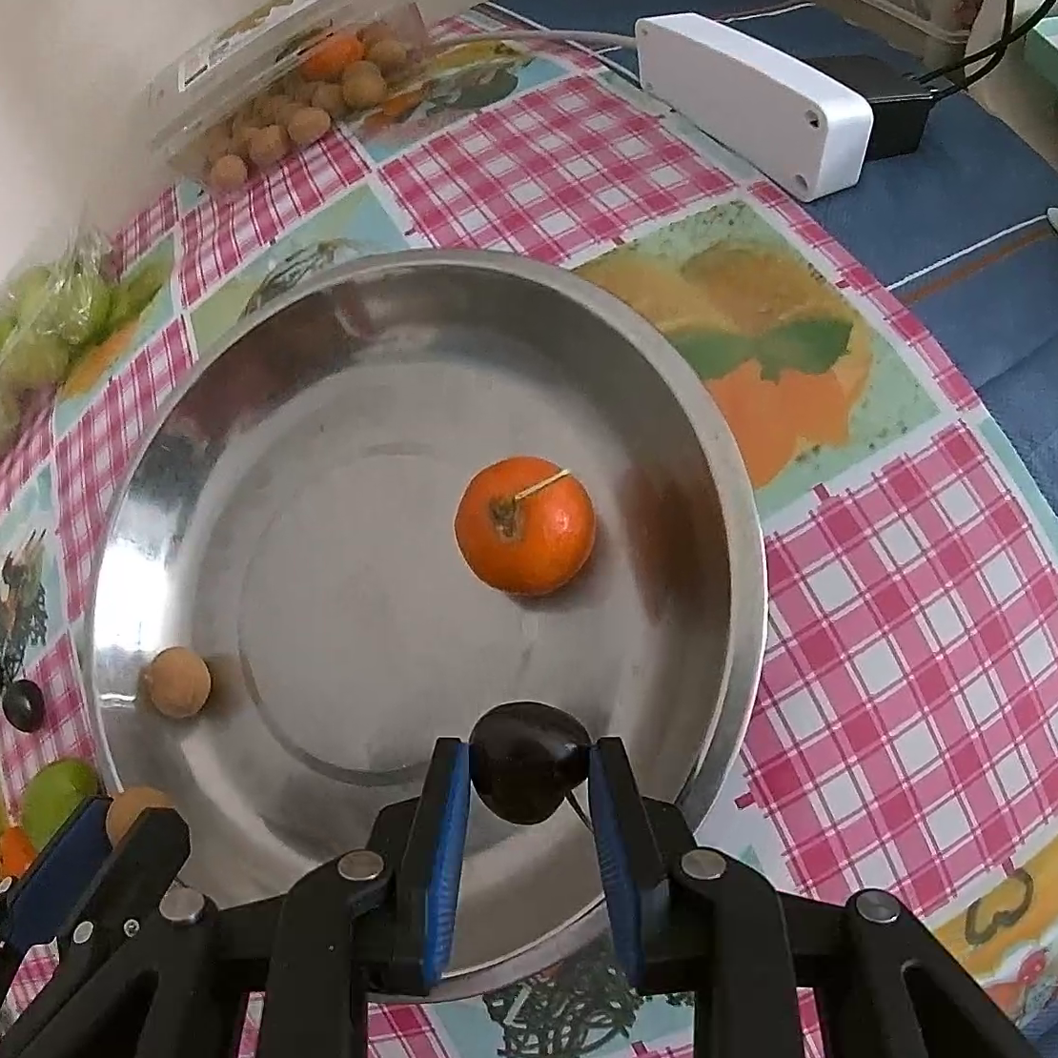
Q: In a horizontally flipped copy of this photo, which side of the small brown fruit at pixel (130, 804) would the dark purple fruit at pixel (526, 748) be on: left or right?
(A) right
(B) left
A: B
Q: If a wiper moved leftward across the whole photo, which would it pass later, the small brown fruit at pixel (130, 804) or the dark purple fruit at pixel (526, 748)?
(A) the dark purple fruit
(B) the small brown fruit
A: B
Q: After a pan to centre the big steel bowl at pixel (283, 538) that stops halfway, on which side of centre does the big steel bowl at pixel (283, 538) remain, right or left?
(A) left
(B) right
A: A
